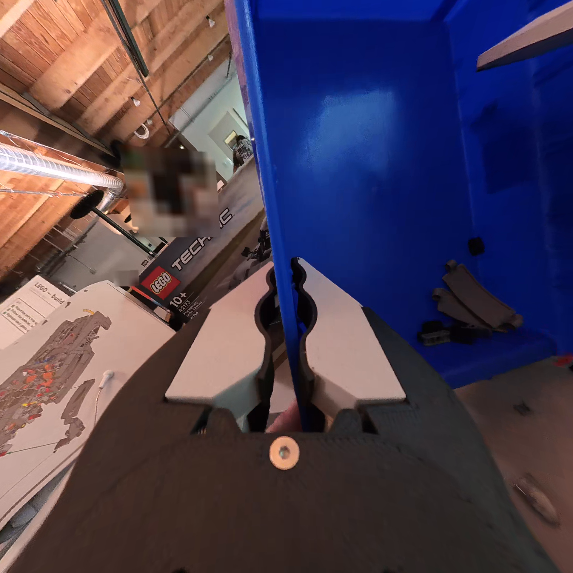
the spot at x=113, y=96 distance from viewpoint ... 4214 mm
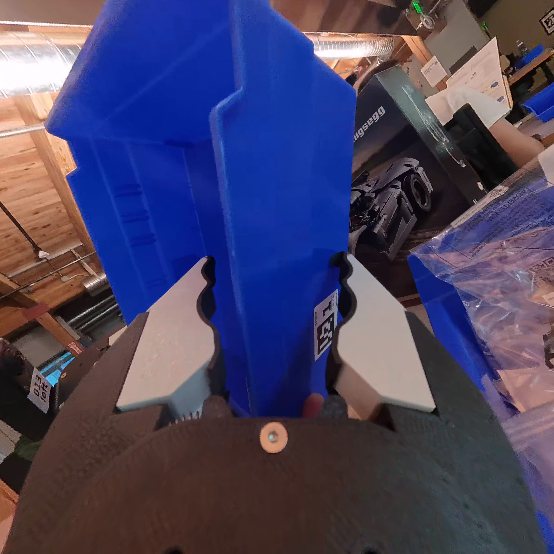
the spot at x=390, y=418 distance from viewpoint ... 58 mm
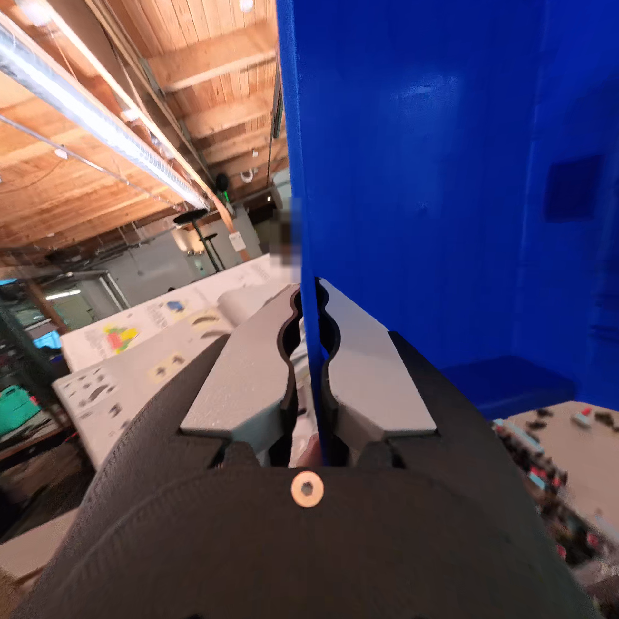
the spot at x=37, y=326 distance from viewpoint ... 4896 mm
